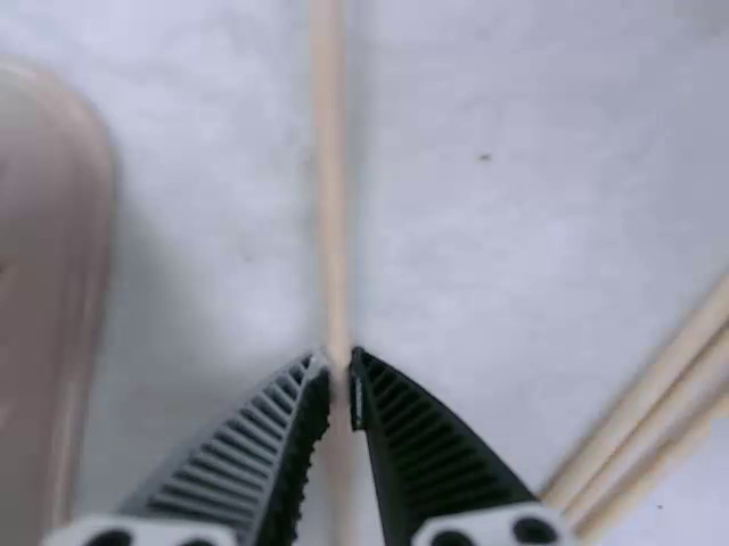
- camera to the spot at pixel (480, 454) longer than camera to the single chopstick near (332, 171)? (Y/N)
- N
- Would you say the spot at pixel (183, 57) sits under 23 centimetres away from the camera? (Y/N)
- Y
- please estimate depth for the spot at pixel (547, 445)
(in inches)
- Approximately 5.8 inches.
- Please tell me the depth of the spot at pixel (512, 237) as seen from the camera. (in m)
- Roughly 0.122 metres.
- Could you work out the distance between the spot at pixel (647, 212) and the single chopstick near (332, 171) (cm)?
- I get 7.3 centimetres.
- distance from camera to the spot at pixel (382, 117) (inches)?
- The camera is 4.4 inches from the spot at pixel (382, 117).
